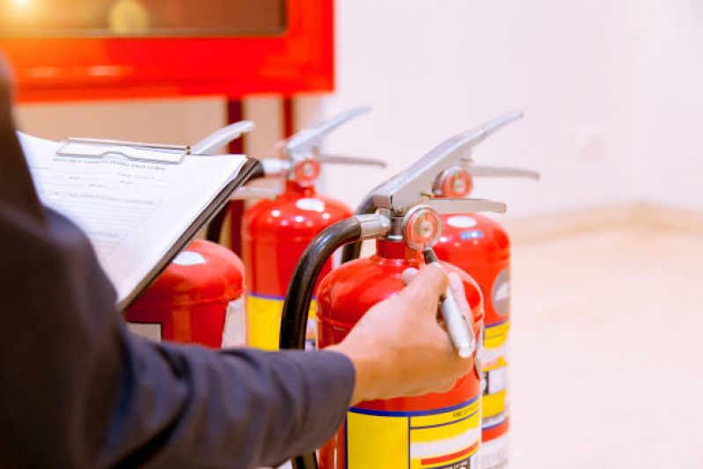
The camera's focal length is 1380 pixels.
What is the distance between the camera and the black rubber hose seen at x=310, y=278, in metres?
1.297
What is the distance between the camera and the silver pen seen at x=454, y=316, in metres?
1.239
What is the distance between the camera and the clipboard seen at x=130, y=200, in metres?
1.343
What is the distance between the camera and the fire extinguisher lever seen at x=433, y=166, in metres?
1.431
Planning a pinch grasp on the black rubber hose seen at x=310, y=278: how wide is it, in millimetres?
23
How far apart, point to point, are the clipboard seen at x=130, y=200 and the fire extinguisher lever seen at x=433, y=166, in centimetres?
31.4
